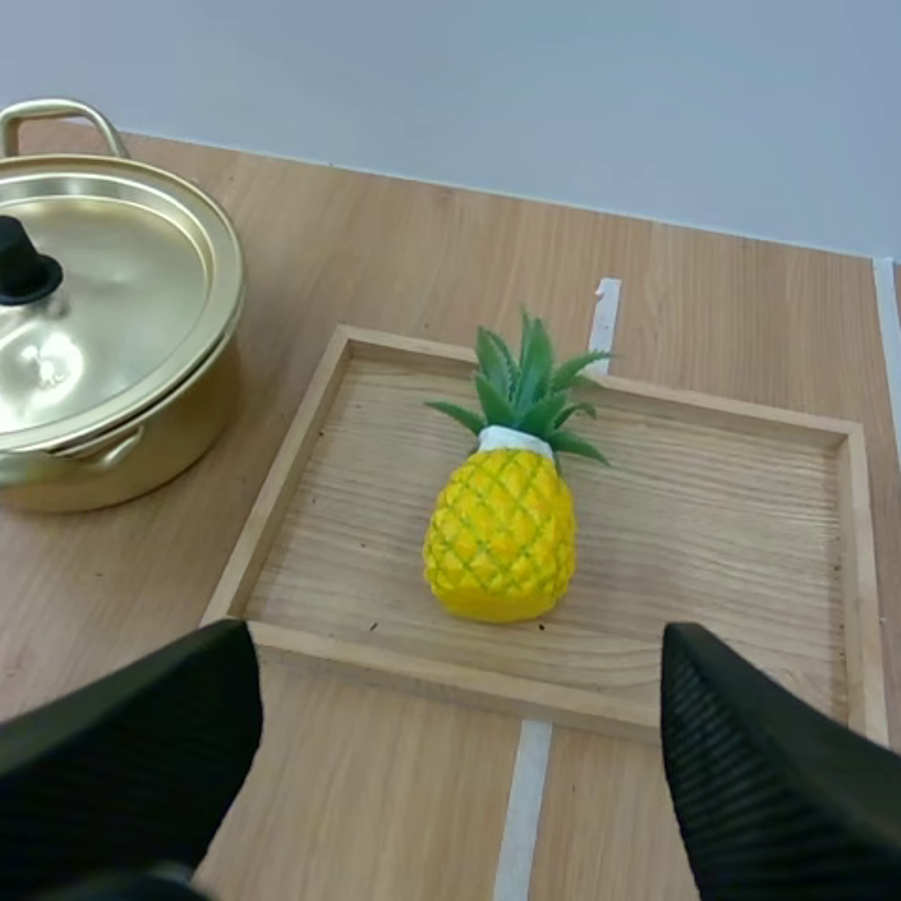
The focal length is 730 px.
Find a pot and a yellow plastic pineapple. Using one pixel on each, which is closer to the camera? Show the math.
Pot: at (92, 280), depth ≈ 29.5 cm
Yellow plastic pineapple: at (502, 530), depth ≈ 25.6 cm
Depths: 25.6 < 29.5
Answer: yellow plastic pineapple
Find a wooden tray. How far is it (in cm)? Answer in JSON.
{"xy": [727, 520], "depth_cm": 33.1}
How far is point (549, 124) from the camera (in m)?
0.412
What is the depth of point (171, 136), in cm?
46.2
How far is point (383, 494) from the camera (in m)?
0.326
